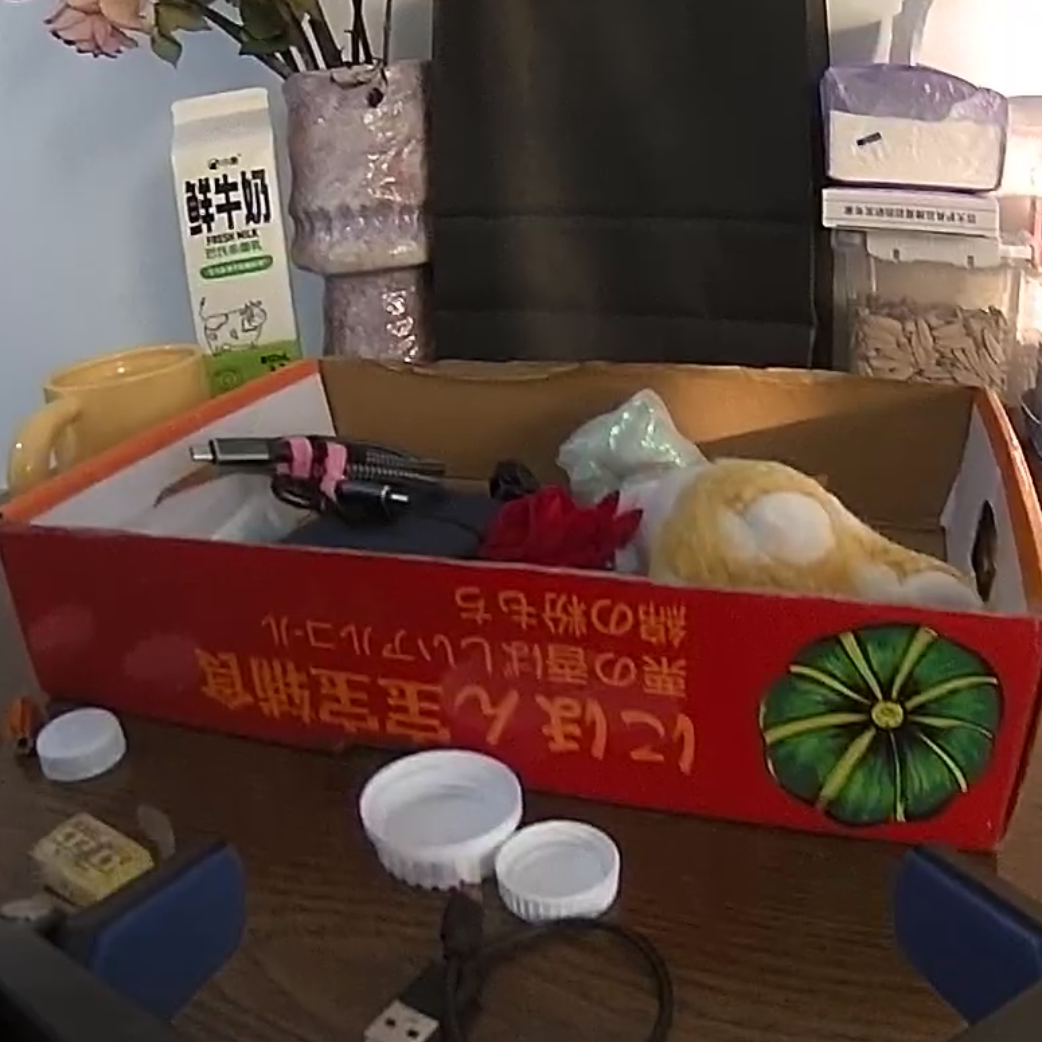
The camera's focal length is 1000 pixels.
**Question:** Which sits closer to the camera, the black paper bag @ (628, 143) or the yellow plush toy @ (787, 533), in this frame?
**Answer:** the yellow plush toy

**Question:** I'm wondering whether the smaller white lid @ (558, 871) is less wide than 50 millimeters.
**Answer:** yes

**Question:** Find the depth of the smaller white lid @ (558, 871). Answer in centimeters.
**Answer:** 23.6 centimeters

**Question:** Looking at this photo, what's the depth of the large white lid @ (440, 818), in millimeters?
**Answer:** 248 millimeters

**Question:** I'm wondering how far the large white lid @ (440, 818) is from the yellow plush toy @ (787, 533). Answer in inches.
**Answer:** 4.6 inches

